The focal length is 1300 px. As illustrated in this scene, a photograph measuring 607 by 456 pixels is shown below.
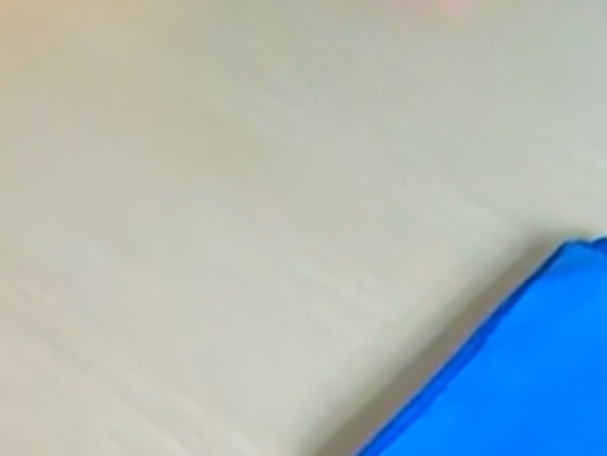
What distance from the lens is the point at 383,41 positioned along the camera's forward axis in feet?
2.114

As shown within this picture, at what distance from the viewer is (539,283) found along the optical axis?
1.587ft

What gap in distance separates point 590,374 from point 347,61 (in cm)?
24.0

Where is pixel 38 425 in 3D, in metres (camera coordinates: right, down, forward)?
(-0.096, 0.072, 0.486)

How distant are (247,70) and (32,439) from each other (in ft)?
0.756

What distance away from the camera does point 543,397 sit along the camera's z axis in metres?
0.443

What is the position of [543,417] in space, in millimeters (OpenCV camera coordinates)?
(81, 64, 437)

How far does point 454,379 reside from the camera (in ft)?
1.484

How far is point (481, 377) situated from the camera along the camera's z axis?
45.0cm

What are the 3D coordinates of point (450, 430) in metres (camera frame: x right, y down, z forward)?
(0.049, 0.068, 0.434)

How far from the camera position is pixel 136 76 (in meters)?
0.631

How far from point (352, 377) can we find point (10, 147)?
0.704 feet

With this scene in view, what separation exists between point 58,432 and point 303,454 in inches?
3.60

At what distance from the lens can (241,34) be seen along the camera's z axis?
66.1 centimetres

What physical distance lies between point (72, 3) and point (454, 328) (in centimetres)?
30.2

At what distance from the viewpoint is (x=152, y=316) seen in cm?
51.4

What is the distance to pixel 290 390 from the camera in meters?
0.479
